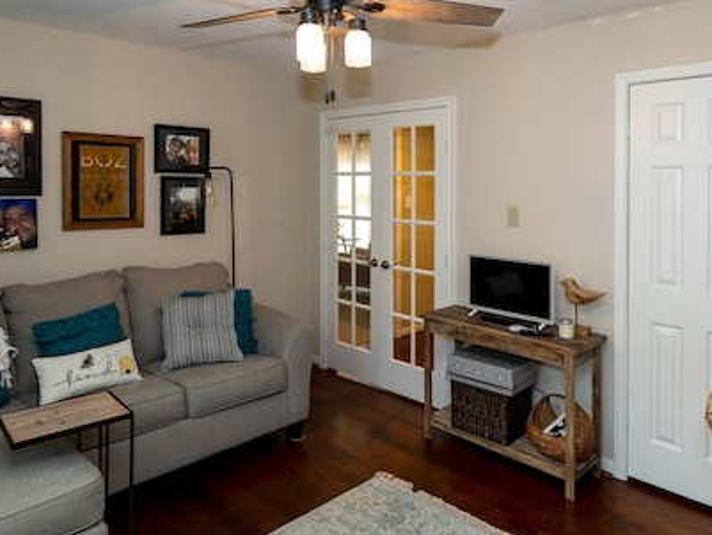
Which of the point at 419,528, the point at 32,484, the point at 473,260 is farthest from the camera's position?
the point at 473,260

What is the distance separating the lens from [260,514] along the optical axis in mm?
2722

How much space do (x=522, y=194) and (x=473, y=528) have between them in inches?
75.2

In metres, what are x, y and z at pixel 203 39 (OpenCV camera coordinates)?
(-0.95, -1.40, 3.58)

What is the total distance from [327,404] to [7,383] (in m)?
2.12

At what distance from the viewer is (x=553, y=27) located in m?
3.42

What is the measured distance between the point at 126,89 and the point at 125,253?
1.03 m

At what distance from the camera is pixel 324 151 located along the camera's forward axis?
4751 mm

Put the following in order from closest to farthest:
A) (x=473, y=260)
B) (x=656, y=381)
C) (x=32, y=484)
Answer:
1. (x=32, y=484)
2. (x=656, y=381)
3. (x=473, y=260)

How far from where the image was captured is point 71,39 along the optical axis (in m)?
3.35

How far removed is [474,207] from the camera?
152 inches

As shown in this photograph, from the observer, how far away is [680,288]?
3.05m

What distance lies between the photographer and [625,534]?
8.99 ft

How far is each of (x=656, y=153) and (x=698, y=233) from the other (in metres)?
0.44

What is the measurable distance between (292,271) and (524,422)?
2.15 m

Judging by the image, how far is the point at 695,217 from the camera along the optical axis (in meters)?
2.99

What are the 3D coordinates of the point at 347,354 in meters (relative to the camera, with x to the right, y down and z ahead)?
(-0.08, 0.70, 4.73)

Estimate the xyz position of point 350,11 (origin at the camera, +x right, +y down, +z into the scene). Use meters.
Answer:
(-0.03, -0.96, 2.26)

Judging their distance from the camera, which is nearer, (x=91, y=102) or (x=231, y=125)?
(x=91, y=102)

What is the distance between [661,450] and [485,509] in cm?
99

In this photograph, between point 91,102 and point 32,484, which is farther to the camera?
point 91,102

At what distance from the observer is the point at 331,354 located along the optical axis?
4.86 m

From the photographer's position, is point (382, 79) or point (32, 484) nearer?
point (32, 484)
